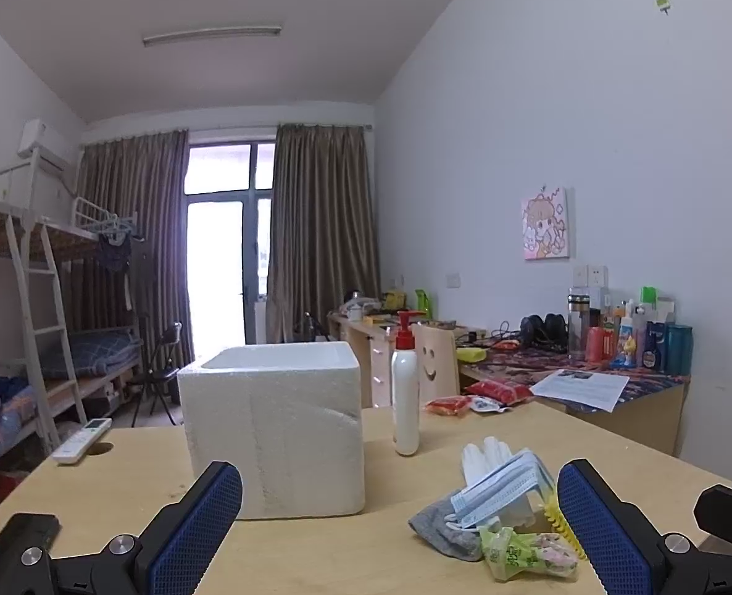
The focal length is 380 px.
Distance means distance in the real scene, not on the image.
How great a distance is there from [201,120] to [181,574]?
4475mm

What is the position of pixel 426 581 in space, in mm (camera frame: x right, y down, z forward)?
(45, 227, 241)

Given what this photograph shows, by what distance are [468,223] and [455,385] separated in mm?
1338

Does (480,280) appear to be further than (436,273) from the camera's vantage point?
No

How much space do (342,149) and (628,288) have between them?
3.456 m

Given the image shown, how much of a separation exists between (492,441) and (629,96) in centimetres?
133.8

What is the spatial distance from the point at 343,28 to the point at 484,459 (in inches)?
131.85

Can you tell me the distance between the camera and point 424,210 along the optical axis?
2815mm

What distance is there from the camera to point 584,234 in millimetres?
1294

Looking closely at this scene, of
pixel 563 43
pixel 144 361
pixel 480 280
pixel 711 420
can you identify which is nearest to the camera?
pixel 711 420

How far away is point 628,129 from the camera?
3.345 feet

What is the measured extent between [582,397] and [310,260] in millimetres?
3352

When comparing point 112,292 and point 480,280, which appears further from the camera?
point 112,292

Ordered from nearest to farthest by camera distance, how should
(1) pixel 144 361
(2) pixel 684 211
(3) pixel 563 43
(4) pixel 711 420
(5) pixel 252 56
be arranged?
1. (4) pixel 711 420
2. (2) pixel 684 211
3. (3) pixel 563 43
4. (5) pixel 252 56
5. (1) pixel 144 361

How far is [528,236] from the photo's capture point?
64.44 inches

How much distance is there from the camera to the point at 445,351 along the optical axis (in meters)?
1.143

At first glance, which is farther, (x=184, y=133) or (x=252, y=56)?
(x=184, y=133)

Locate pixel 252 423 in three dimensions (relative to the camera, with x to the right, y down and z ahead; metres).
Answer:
(-0.108, 0.115, 0.332)

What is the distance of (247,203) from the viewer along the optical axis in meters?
3.860

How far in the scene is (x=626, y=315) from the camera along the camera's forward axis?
3.347 ft

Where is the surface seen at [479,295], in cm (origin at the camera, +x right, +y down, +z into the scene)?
(64.0, -2.0, 208.5)

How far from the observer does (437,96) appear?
8.194 ft

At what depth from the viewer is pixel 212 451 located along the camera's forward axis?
12.93 inches
